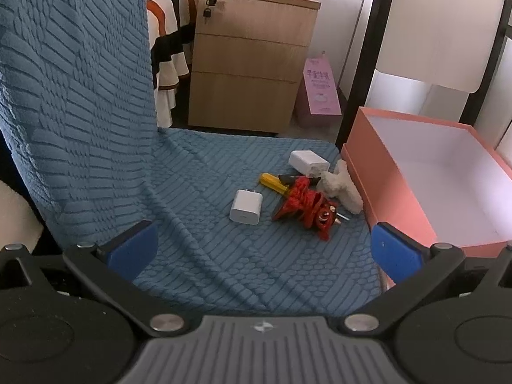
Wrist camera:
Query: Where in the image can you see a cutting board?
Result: cutting board not found
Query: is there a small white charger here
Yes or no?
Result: yes
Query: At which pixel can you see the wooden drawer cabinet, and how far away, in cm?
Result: column 249, row 66, 115.6 centimetres
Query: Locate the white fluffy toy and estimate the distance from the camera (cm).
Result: column 340, row 186, 53.3 centimetres
